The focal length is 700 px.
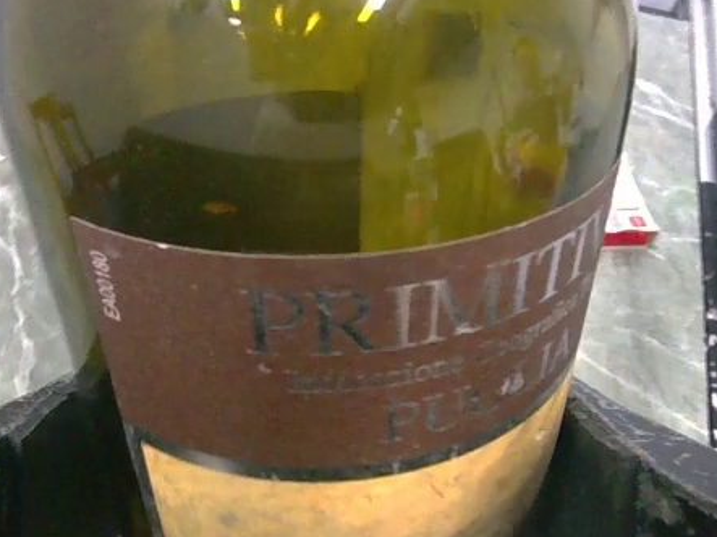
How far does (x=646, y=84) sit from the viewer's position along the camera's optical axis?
1.796 feet

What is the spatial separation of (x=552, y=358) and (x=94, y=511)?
0.083m

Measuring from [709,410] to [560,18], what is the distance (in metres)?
0.360

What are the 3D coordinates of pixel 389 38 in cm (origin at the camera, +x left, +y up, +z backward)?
(-0.3, 2.0, -6.1)

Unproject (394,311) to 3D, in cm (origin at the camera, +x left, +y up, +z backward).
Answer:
(-0.4, -0.4, -7.0)

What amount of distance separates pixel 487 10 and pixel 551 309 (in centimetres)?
3.4

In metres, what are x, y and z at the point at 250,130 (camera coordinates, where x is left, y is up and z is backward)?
(0.010, 0.012, -0.063)

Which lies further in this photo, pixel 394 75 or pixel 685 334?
pixel 685 334

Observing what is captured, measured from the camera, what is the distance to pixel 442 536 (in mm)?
92

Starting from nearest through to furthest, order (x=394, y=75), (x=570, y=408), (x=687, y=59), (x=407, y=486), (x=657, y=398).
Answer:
1. (x=394, y=75)
2. (x=407, y=486)
3. (x=570, y=408)
4. (x=657, y=398)
5. (x=687, y=59)

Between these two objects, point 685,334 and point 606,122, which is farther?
point 685,334

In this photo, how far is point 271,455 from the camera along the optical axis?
0.263 ft

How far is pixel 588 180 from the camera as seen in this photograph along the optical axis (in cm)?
7.6

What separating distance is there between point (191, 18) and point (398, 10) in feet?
0.059

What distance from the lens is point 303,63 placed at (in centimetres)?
6.1

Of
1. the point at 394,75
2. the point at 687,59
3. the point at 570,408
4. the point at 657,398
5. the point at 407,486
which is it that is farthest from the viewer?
the point at 687,59

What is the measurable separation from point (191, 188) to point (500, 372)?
0.041 meters

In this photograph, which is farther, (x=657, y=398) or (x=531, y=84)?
(x=657, y=398)

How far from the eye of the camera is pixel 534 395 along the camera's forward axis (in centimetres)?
8.8

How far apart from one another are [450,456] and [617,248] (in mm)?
384

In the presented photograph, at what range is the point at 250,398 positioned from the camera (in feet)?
0.249

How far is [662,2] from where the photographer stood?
66.4cm

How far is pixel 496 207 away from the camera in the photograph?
0.069 metres
